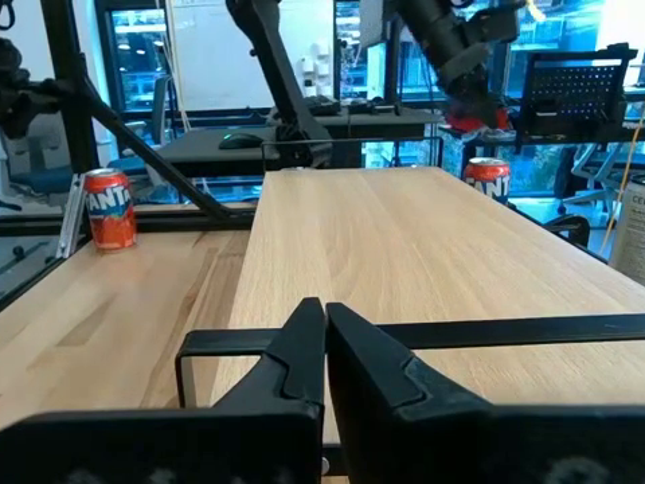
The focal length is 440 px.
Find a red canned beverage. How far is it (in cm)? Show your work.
Pixel: (109, 200)
Edge pixels: (105, 168), (114, 249)
Size in pixels = √((114 - 105)² + (249 - 168)²) = 81 px
True size ≈ 12.9 cm
Depth = focal length · true size / size in pixels = 440 · 12.9 / 81 = 70.1 cm
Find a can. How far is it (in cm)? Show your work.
Pixel: (488, 170)
Edge pixels: (467, 164), (509, 185)
Size in pixels = √((509 - 467)² + (185 - 164)²) = 47 px
True size ≈ 7.1 cm
Depth = focal length · true size / size in pixels = 440 · 7.1 / 47 = 66.5 cm
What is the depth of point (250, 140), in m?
1.258
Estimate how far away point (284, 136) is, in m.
0.714
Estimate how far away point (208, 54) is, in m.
3.188
